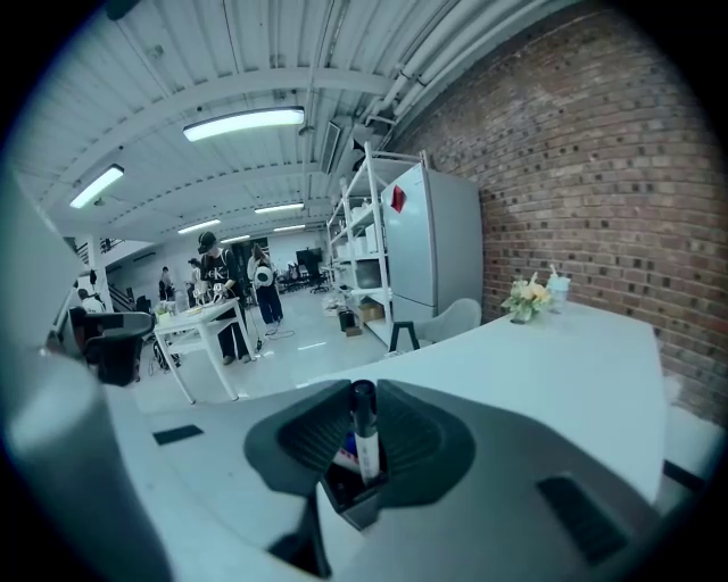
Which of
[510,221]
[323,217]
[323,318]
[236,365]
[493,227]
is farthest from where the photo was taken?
[323,217]

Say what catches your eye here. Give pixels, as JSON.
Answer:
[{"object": "white marker pen", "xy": [366, 449]}, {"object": "black pen holder", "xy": [349, 502]}]

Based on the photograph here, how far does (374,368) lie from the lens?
43.2cm

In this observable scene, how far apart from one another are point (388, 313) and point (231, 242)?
5214mm

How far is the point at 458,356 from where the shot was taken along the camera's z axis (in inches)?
16.69

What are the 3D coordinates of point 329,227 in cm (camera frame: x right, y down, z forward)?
(-77.9, -142.8, 357.3)

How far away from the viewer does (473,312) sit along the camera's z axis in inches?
24.75

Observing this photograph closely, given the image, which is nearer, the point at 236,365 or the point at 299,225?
the point at 236,365

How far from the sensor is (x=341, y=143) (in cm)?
193.8

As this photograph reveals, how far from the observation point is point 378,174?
1.545 meters

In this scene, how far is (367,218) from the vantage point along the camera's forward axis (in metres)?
1.753

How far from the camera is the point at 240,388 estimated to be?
134.3 centimetres

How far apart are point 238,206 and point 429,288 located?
16.663 ft

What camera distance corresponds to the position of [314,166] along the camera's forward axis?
2.755 m

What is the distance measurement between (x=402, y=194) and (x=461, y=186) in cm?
41.3

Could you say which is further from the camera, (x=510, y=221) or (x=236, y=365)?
(x=236, y=365)

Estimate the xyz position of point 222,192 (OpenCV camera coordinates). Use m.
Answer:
(-3.063, -2.166, 2.748)

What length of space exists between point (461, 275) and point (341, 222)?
2155 mm
